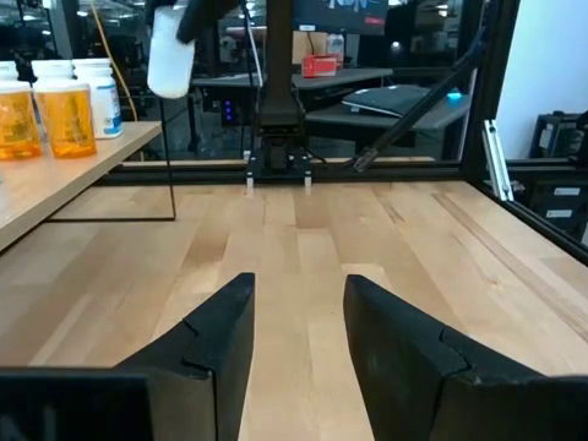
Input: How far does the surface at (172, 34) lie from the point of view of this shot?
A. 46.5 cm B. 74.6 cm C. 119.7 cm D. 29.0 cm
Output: D. 29.0 cm
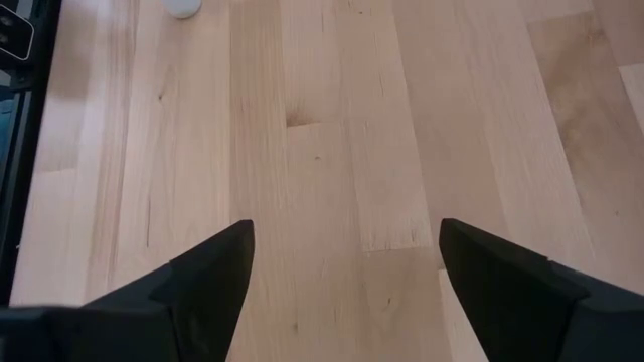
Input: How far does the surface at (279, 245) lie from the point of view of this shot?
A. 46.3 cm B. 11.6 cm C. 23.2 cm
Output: C. 23.2 cm
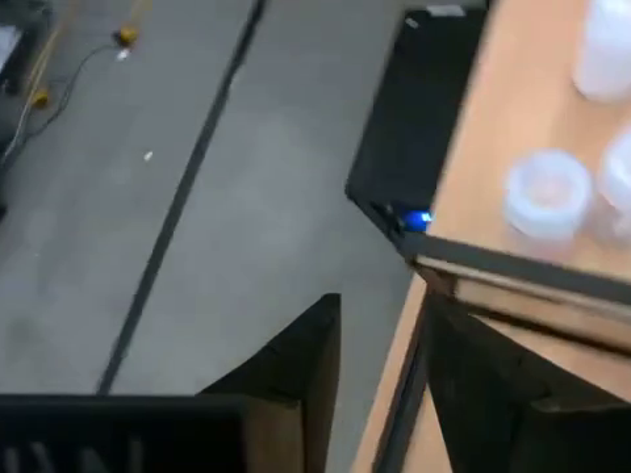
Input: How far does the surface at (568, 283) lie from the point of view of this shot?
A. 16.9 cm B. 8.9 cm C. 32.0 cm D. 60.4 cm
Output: A. 16.9 cm
